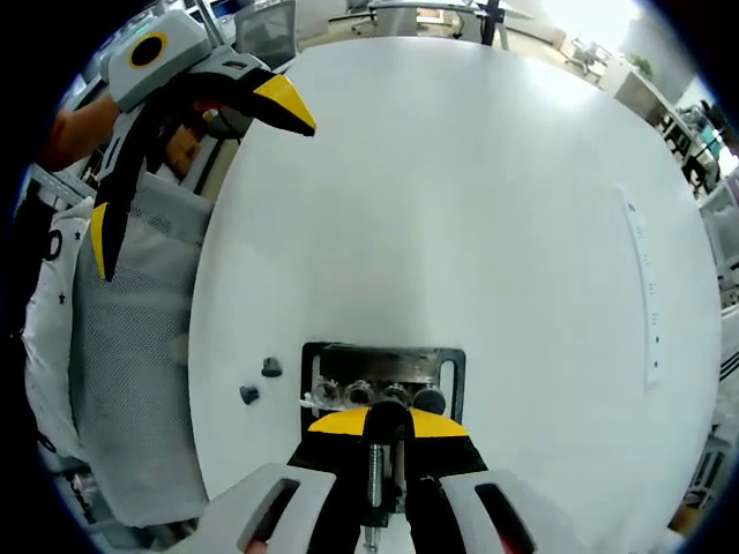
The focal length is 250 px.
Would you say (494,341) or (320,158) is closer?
(494,341)

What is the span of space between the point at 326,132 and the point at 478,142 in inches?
7.42

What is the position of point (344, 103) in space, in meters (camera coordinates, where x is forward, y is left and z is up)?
(0.266, 0.053, 0.271)

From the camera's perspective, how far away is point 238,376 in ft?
0.664

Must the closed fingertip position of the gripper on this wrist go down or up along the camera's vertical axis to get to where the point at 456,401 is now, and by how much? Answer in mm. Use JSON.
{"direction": "down", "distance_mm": 26}

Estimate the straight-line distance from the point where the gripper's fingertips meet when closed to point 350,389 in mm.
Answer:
31

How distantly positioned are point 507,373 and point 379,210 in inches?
7.49

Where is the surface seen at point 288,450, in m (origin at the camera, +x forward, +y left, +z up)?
(0.185, 0.089, -0.148)

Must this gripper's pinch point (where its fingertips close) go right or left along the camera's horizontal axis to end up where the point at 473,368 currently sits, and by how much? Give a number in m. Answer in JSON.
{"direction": "right", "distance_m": 0.073}

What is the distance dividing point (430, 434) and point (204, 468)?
0.304m

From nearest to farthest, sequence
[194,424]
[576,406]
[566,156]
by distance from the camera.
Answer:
1. [576,406]
2. [194,424]
3. [566,156]

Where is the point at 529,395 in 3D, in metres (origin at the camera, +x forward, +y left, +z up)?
(0.180, -0.134, -0.092)

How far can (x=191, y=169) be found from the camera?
1.097 metres

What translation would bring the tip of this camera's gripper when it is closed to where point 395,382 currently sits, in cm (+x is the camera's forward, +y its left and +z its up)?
(2.4, -0.5, 0.5)

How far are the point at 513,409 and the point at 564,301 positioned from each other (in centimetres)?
11.5

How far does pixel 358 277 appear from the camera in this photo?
21.2 cm

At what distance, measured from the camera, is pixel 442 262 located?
0.210 m

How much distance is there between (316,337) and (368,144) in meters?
0.217

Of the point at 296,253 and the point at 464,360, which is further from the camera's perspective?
the point at 296,253

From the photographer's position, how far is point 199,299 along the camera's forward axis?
222 millimetres

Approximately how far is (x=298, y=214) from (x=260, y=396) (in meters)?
0.184

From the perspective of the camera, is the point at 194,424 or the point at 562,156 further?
the point at 562,156

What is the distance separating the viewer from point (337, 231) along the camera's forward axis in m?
0.223

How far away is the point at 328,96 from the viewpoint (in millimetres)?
274

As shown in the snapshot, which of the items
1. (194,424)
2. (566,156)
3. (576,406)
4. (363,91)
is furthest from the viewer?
(363,91)

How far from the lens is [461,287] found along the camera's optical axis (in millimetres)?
204

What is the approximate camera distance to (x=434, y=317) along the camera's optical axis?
201mm
